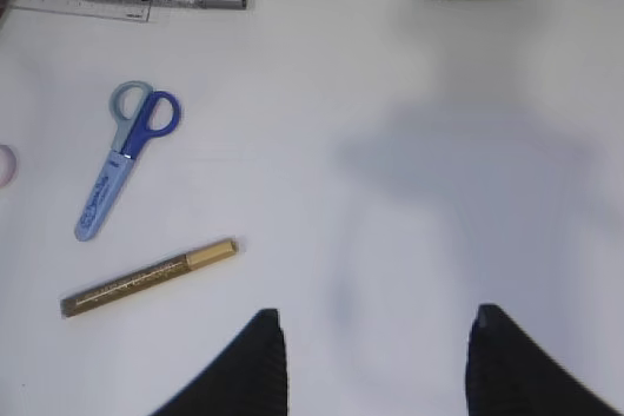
- lateral correction for the blue scissors: left by 17.0 cm
- the blue scissors forward offset from the fingertips along the gripper's axis: 31.6 cm
